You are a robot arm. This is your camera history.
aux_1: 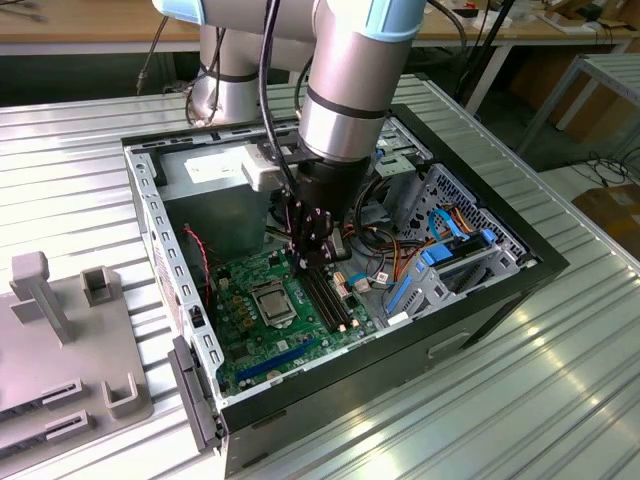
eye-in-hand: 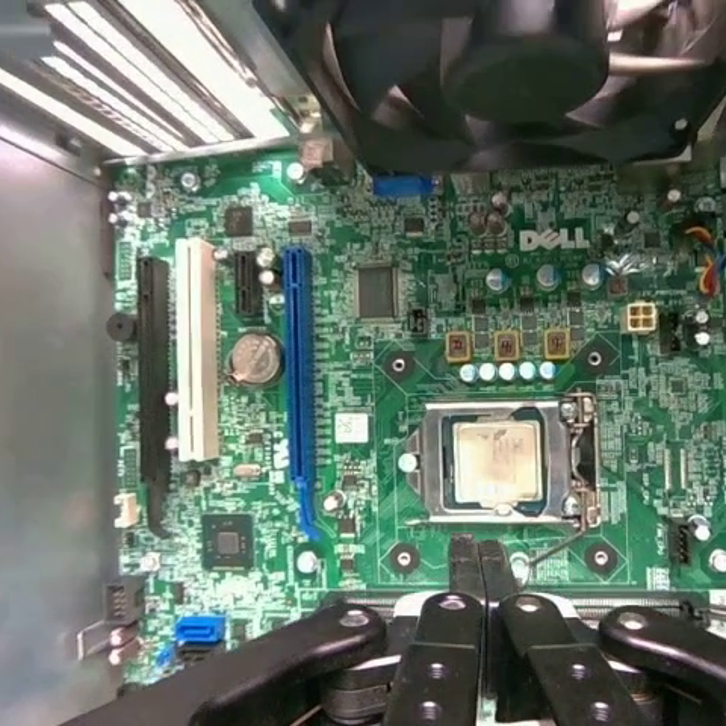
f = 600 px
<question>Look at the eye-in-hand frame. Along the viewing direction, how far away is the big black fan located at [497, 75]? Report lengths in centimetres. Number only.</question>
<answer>12.8</answer>
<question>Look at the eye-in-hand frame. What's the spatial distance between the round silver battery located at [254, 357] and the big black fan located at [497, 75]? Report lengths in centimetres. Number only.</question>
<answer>15.1</answer>
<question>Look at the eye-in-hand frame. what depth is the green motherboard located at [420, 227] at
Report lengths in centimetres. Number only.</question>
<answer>23.6</answer>
